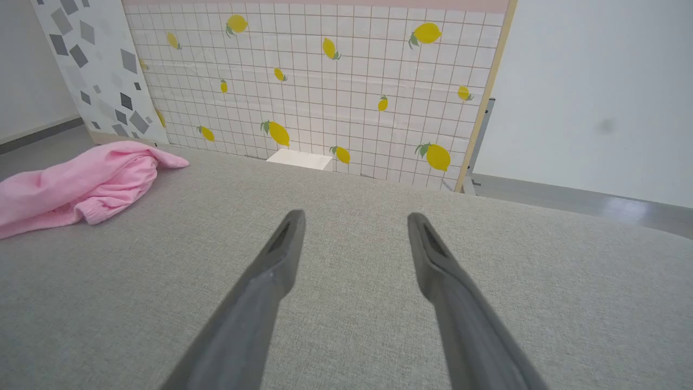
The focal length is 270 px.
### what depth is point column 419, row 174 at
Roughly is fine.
About 37 in from the camera.

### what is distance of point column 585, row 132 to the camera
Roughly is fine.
Estimated at 35 in.

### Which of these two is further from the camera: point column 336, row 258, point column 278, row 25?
That's point column 278, row 25.

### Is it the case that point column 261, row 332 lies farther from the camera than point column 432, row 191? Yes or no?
no

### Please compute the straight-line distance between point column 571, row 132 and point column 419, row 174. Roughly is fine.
approx 21 in

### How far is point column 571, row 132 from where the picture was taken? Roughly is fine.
Approximately 35 in.

